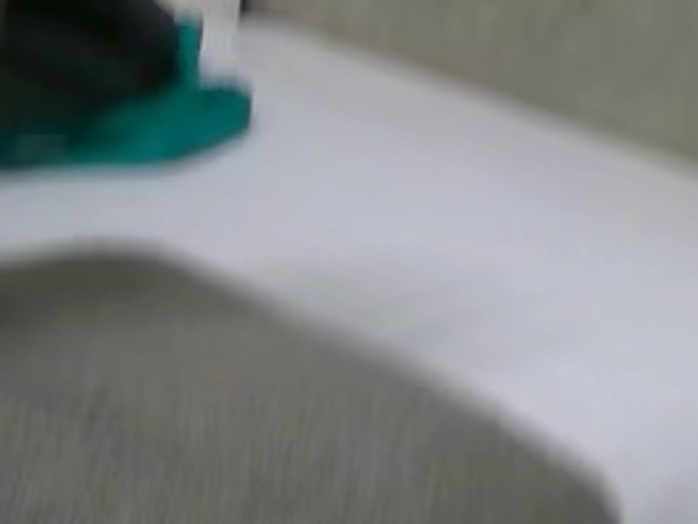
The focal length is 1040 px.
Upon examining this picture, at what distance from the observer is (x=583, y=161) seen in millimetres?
684

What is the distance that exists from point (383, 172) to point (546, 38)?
0.858ft

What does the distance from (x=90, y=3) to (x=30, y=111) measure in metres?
0.059

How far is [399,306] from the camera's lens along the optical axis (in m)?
0.424

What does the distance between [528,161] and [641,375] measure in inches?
11.29

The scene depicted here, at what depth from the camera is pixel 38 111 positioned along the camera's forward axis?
0.508 metres

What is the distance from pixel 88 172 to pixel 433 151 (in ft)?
0.733

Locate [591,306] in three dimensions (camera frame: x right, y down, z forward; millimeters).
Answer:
(106, 20, 449)

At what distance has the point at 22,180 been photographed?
0.494 m

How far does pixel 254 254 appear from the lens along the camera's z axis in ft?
1.501

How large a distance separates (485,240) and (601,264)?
0.190 ft

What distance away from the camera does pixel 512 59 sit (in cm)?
80.5

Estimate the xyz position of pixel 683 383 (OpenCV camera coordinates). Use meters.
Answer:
(0.129, 0.047, 0.392)

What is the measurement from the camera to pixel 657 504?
0.316 meters

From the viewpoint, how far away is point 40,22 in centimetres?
50.2

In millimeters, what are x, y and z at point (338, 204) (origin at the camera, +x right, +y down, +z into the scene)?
(-4, -30, 529)

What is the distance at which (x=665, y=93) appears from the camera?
0.719 metres

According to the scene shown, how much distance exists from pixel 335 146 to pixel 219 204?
0.139 metres
